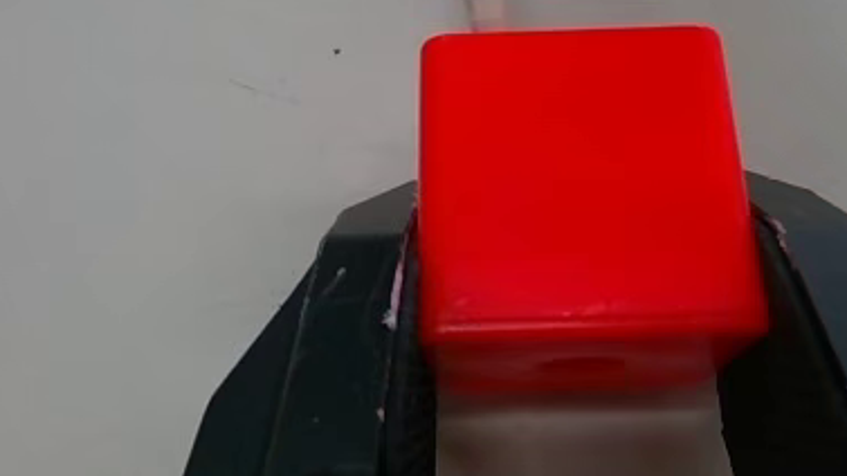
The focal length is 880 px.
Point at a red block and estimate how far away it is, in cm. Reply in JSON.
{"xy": [585, 178], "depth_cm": 7.6}
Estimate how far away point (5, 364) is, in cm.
9.8
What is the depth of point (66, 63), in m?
0.116
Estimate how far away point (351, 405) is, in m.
0.061
